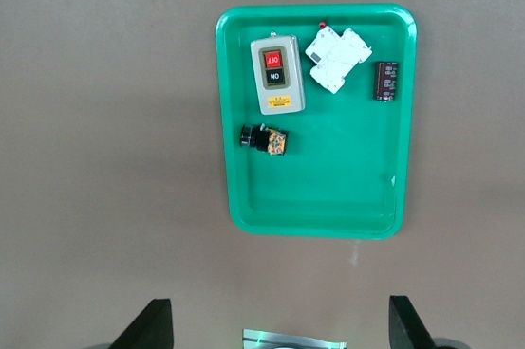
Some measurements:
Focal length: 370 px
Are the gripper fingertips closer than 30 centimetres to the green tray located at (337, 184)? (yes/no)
No

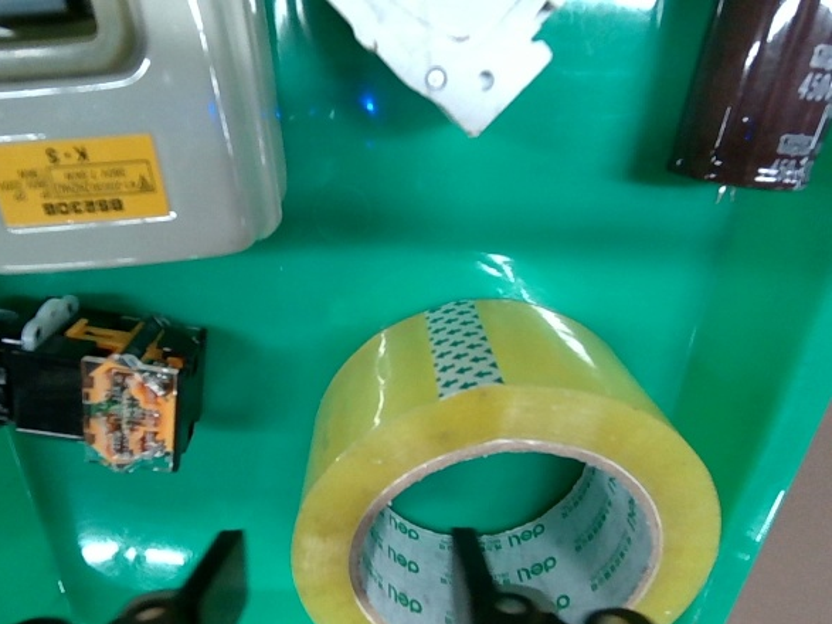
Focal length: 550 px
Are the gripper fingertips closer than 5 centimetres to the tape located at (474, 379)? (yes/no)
No

